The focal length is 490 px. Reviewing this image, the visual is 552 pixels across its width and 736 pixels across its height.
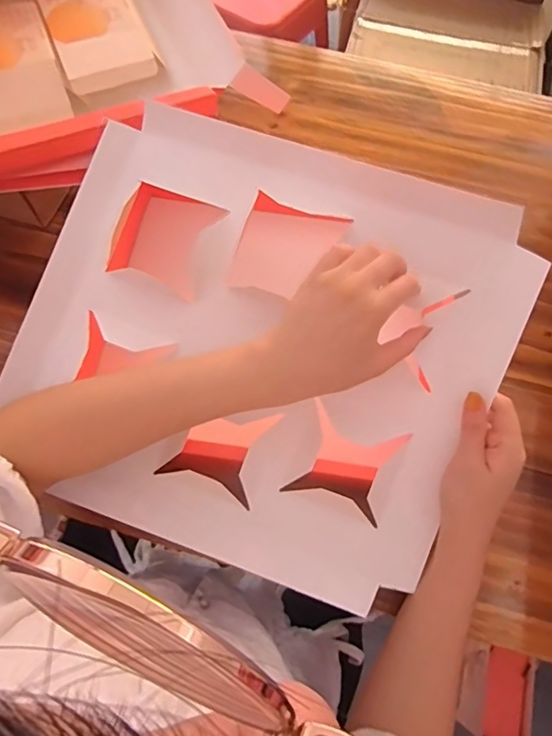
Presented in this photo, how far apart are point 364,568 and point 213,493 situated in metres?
0.141

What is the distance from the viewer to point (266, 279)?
42.4 cm

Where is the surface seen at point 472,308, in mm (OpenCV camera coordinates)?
(151, -46, 371)

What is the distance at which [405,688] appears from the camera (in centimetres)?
38.1

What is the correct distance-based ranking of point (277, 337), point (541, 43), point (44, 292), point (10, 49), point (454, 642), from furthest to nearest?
point (541, 43) > point (10, 49) > point (44, 292) > point (454, 642) > point (277, 337)

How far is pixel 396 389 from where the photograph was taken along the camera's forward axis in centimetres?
39.2

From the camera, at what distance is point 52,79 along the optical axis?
1.531ft

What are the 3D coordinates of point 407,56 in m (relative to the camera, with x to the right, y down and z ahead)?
(0.307, -0.726, 1.112)

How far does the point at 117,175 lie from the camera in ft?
1.436

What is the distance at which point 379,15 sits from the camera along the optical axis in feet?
3.830

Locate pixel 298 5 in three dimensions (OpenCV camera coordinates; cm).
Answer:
(5.5, -87.4, 115.5)

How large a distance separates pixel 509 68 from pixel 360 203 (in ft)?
3.227

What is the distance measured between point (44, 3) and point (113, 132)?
0.205 meters

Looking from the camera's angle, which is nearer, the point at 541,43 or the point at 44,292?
the point at 44,292

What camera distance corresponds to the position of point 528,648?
44.6 cm

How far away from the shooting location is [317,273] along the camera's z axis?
0.346m

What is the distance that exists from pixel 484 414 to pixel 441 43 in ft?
3.713

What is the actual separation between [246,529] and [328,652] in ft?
0.620

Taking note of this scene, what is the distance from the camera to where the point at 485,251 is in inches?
14.32

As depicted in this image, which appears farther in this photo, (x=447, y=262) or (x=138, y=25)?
(x=138, y=25)

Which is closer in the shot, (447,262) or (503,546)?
(447,262)

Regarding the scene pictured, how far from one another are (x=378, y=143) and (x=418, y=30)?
768 mm

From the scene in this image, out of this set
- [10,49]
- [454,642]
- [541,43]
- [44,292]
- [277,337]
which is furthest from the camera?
[541,43]
